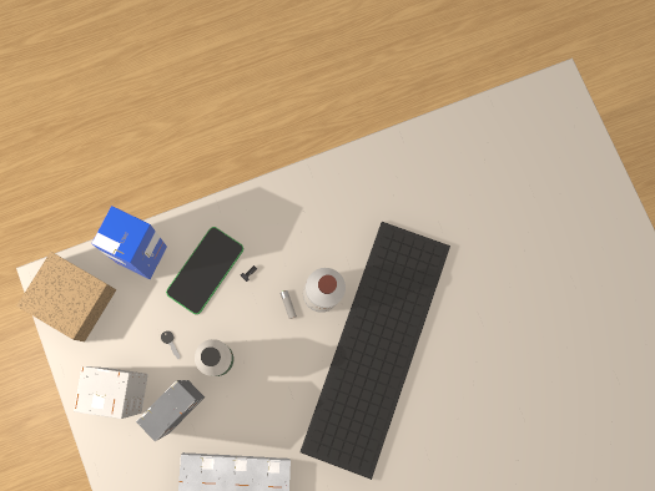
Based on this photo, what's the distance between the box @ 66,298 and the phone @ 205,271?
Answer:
0.24 m
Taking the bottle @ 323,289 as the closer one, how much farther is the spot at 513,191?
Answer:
0.20 m
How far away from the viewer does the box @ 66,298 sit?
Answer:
1.17 m
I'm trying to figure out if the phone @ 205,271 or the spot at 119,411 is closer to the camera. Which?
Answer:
the spot at 119,411
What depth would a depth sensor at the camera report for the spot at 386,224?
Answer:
1.31 m
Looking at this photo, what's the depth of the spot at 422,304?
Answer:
1.29 m
